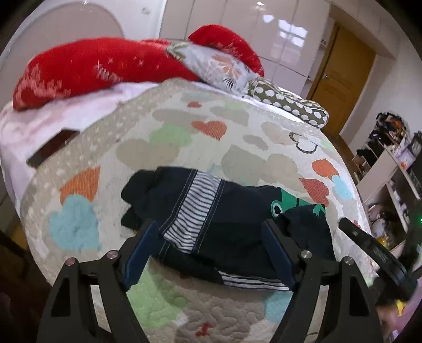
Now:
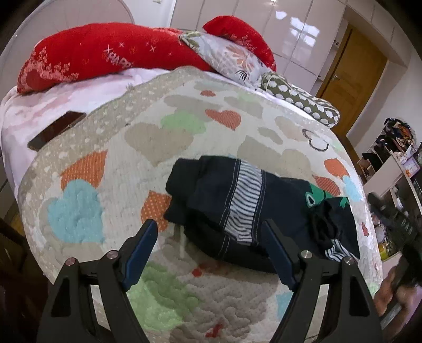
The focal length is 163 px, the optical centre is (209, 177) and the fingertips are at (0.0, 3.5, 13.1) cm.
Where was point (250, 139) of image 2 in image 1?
[235, 147]
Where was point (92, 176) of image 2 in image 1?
[87, 191]
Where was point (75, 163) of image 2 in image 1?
[72, 179]
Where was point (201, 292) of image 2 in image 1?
[188, 293]
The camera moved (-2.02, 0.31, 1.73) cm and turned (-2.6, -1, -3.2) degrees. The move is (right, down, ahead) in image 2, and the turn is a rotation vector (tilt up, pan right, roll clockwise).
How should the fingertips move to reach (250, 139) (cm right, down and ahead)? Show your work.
Same point in image 1: (235, 147)
Lens distortion: too large to triangulate
Depth ≈ 33.4 cm
Right of the camera ≈ 8.9 cm
Down from the camera ≈ -8.2 cm
From the fingertips = (right, down, depth) - fingertips = (8.9, -8.2, 33.4) - (0.0, 3.5, 13.1) = (8.9, -11.7, 20.3) cm
Between the fingers? no
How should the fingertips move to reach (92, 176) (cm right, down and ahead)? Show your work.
Same point in image 1: (87, 191)
Lens distortion: too large to triangulate
Depth ≈ 18.3 cm
Right of the camera ≈ -16.2 cm
Down from the camera ≈ -0.1 cm
From the fingertips = (right, down, depth) - fingertips = (-16.2, -0.1, 18.3) - (0.0, 3.5, 13.1) = (-16.2, -3.6, 5.2) cm
Between the fingers? no
